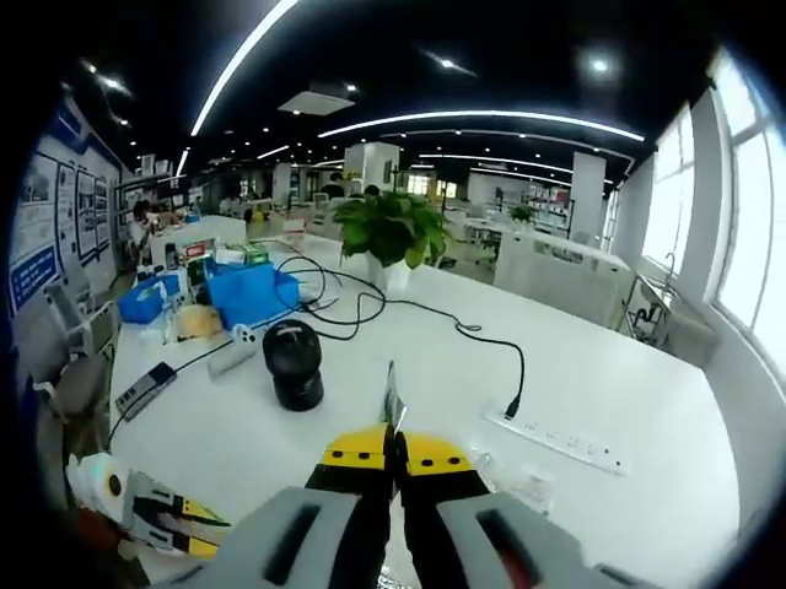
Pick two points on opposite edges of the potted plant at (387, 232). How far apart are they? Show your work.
Actual size ≈ 22.5 cm
Edge pixels: (366, 254), (420, 199)
Apparent size = √((420 - 366)² + (254 - 199)²) = 77 px
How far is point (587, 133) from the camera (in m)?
2.883
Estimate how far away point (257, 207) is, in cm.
542.4
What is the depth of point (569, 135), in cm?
324.3
